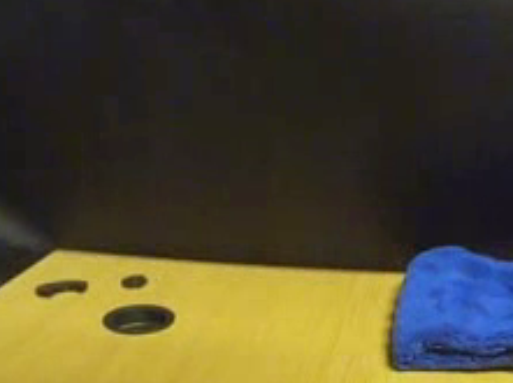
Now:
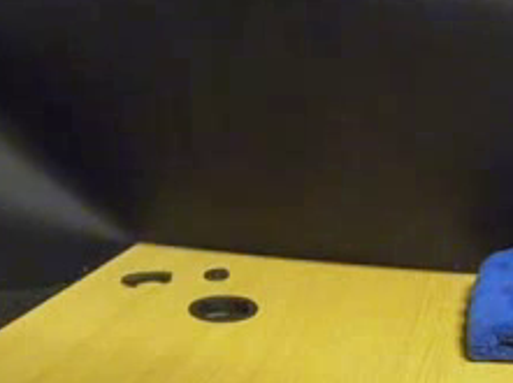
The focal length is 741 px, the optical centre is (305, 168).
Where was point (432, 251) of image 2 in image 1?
[355, 253]
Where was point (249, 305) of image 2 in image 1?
[167, 314]
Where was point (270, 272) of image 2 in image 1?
[188, 278]
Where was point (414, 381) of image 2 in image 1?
out of view
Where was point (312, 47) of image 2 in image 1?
[219, 42]
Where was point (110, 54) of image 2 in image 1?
[12, 55]
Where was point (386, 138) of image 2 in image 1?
[301, 135]
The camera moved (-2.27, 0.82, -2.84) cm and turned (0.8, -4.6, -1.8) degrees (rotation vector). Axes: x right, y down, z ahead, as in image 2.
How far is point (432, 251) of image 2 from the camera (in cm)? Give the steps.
Same point in image 1: (355, 253)
Lens distortion: too large to triangulate
Estimated depth ≈ 65.8 cm
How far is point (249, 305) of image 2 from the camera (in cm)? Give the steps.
Same point in image 1: (167, 314)
Lens distortion: too large to triangulate
Estimated depth ≈ 60.6 cm
